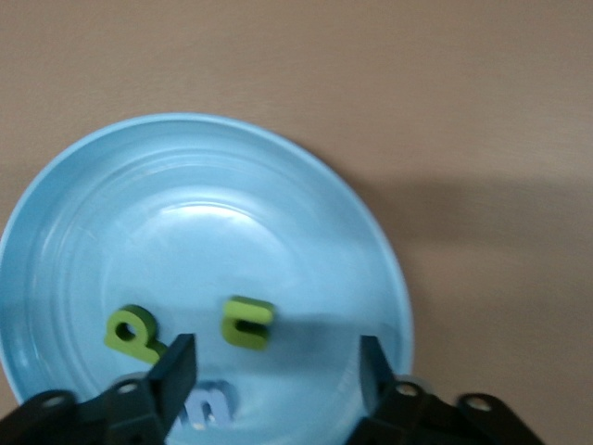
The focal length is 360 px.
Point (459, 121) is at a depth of 0.16 metres.
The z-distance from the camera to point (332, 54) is 0.16 metres.
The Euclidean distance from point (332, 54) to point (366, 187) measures 0.06 metres.
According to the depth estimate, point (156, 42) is 0.17 metres from the camera.
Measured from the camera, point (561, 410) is 0.18 metres away.
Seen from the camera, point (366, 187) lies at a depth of 0.17 metres.
